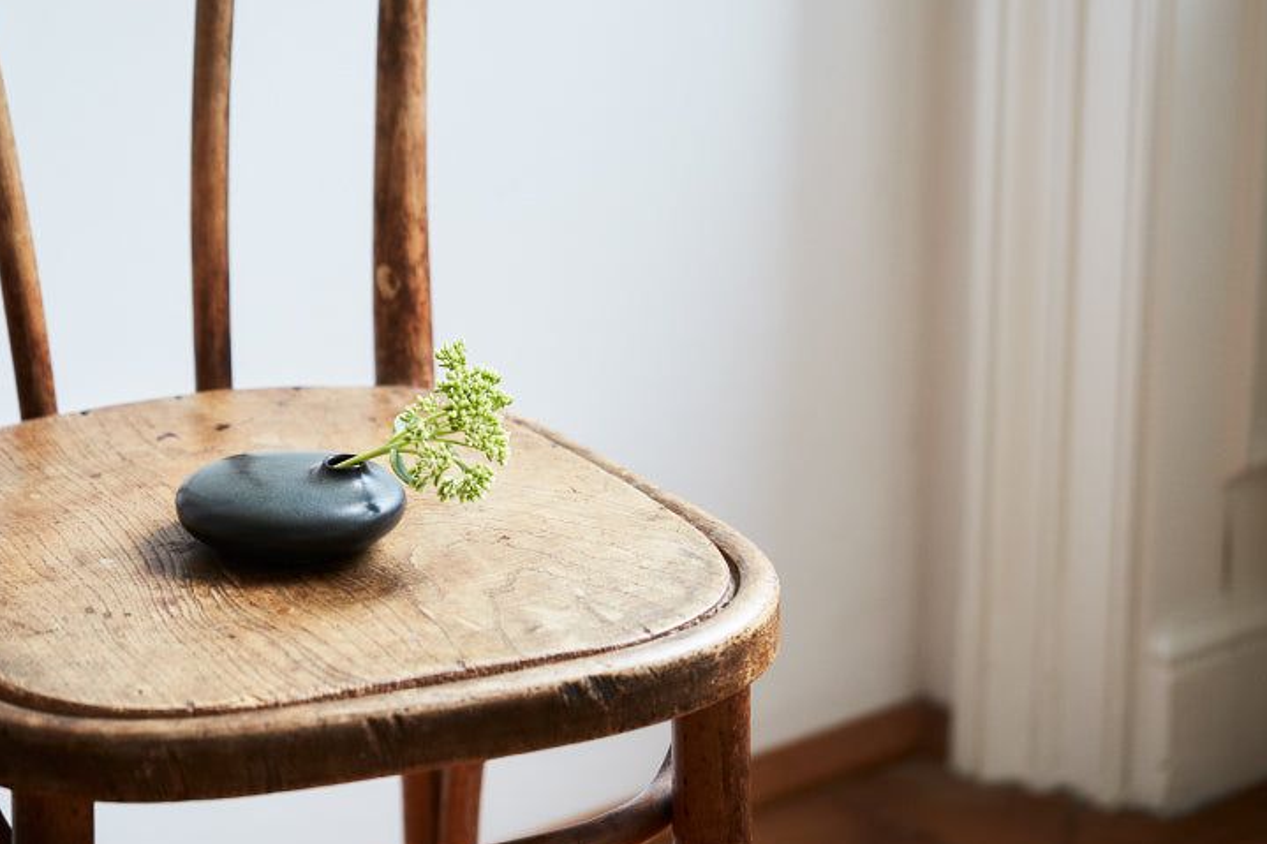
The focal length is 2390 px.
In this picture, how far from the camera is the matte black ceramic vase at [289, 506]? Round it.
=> 43 inches
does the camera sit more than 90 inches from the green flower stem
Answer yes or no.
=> no
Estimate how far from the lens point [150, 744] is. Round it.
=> 39 inches
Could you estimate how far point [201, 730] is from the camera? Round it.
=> 39 inches
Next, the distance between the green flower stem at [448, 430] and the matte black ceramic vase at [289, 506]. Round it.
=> 3 inches
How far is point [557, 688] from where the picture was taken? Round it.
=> 40 inches
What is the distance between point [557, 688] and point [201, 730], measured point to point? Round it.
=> 6 inches
